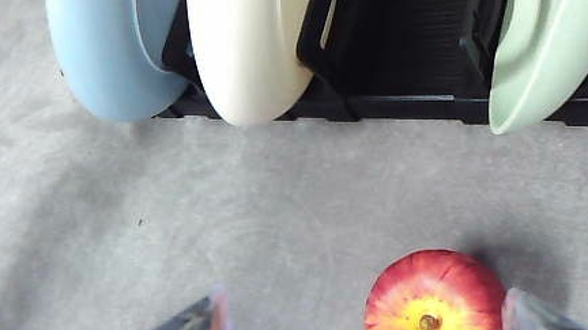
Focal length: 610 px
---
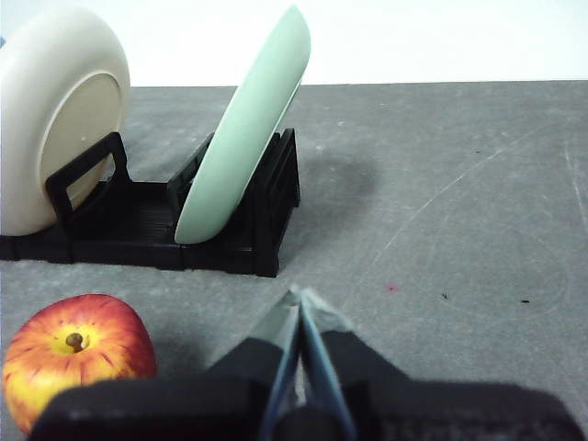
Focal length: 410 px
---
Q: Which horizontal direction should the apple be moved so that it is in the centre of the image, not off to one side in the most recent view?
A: right
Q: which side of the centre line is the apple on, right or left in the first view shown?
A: right
